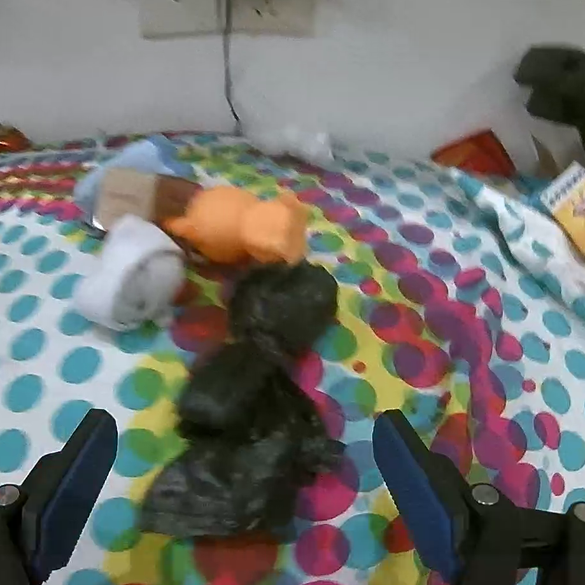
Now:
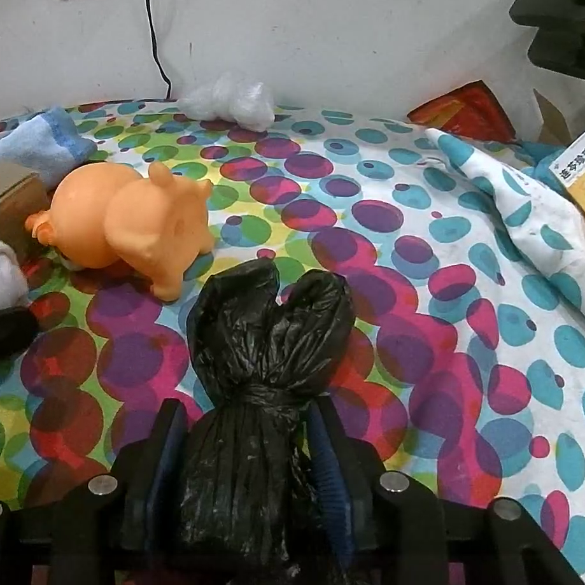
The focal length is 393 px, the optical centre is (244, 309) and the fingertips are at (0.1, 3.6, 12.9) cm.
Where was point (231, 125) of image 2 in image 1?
[297, 161]
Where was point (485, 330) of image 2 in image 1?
[494, 306]
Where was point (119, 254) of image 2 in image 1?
[253, 253]
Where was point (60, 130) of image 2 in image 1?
[166, 155]
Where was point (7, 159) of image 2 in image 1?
[136, 174]
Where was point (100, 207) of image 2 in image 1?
[238, 219]
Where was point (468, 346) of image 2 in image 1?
[483, 314]
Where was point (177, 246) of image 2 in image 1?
[292, 250]
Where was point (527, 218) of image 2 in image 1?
[521, 235]
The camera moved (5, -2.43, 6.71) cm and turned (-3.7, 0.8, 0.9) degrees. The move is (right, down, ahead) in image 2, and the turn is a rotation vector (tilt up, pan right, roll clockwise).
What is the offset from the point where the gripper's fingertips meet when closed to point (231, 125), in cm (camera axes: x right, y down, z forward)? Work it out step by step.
In image 1: (297, 161)
Lens distortion: too large to triangulate
Depth by eye ≈ 26.7 cm
Right of the camera ≈ -0.9 cm
Down from the camera ≈ -13.6 cm
Offset = (right, down, depth) - fingertips = (-0.9, -13.6, 26.7) - (0.1, 3.6, 12.9) = (-1.0, -17.2, 13.8) cm
Between the fingers? no
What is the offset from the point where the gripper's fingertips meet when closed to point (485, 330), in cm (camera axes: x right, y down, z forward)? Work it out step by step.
In image 1: (494, 306)
Lens distortion: too large to triangulate
Depth by eye ≈ 13.4 cm
Right of the camera ≈ 9.5 cm
Down from the camera ≈ 0.8 cm
Offset = (right, down, depth) - fingertips = (9.5, 0.8, 13.4) - (0.1, 3.6, 12.9) = (9.4, -2.8, 0.5) cm
Between the fingers? no
